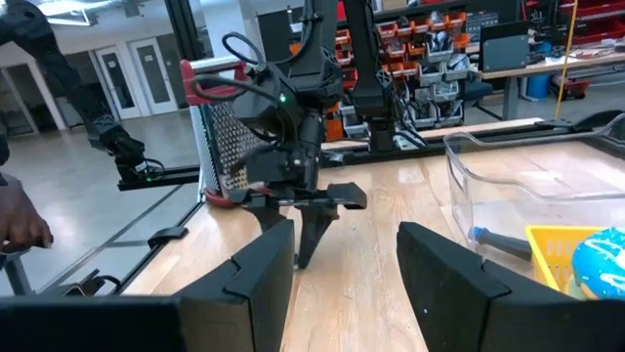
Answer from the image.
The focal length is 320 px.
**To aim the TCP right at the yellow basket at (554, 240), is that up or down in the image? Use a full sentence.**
To be aimed dead at the yellow basket, I should move in my camera view down.

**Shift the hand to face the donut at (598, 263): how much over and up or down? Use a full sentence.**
In the plane normal to the approach direction, the tool must move to align with the donut at (598, 263) by 19.7 cm to the right and 8.3 cm down.

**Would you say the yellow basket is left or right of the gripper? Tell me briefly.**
The yellow basket is positioned to the gripper's right.

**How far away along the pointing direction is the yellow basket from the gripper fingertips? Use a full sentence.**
The remaining forward travel before the fingers are even with the yellow basket is 14.6 cm.

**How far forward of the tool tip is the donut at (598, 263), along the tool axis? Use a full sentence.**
The fingertips would draw level with the donut at (598, 263) after a forward move of 9.6 cm.

